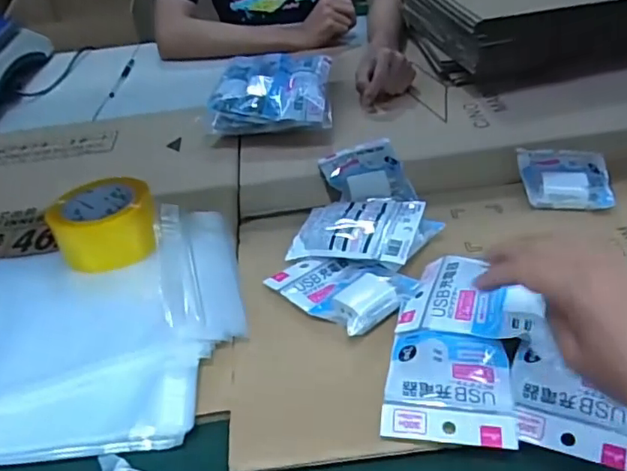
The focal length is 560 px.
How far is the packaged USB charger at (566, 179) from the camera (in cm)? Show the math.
Opposite edges: (521, 178), (610, 181)
Actual size ≈ 10.3 cm
Apparent size = √((610 − 521)² + (181 − 178)²) = 89 px
Distance from the camera = focal length × actual size ÷ apparent size = 560 × 10.3 ÷ 89 = 64.8 cm
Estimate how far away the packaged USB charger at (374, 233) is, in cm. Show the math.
Opposite edges: (303, 223), (438, 232)
Actual size ≈ 14.2 cm
Apparent size = √((438 − 303)² + (232 − 223)²) = 135 px
Distance from the camera = focal length × actual size ÷ apparent size = 560 × 14.2 ÷ 135 = 58.9 cm
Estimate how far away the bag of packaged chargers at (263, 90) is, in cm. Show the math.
Opposite edges: (209, 99), (327, 89)
Actual size ≈ 17.6 cm
Apparent size = √((327 − 209)² + (99 − 89)²) = 118 px
Distance from the camera = focal length × actual size ÷ apparent size = 560 × 17.6 ÷ 118 = 83.5 cm
